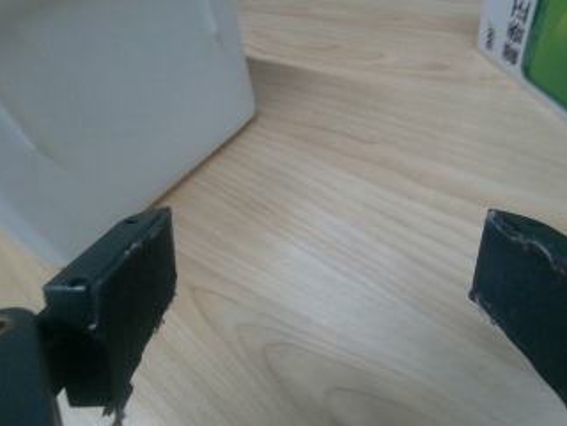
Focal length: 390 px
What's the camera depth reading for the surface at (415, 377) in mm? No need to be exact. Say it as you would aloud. one hundred thirty-five millimetres
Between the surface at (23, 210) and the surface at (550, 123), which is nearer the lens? the surface at (23, 210)
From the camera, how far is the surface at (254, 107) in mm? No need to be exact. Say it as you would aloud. two hundred fifty-three millimetres
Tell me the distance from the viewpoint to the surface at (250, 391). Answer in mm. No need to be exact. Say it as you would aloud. one hundred forty-two millimetres
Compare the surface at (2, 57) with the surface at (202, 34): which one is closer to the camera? the surface at (2, 57)
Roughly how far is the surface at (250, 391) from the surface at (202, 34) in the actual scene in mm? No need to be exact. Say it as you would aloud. one hundred sixty-seven millimetres
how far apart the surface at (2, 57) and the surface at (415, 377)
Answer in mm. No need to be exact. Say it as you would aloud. one hundred eighty-one millimetres
